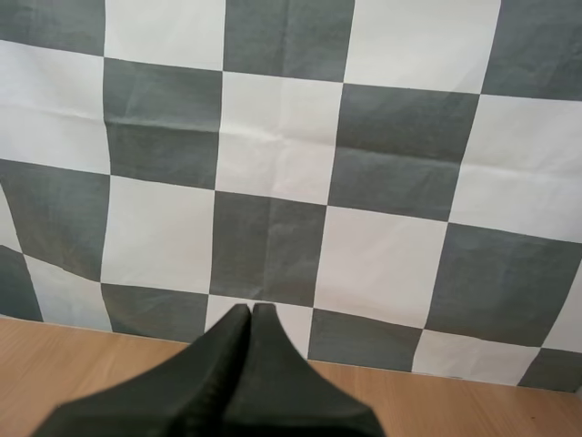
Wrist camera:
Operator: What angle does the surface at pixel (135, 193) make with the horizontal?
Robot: 79°
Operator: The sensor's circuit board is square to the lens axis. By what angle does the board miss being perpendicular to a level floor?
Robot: 22°
